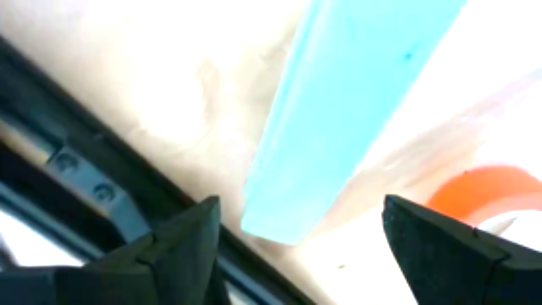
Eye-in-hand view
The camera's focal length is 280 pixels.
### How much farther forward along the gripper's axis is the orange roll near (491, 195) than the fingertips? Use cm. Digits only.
1.6

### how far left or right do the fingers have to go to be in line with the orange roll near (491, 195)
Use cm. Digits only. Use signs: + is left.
-9.1

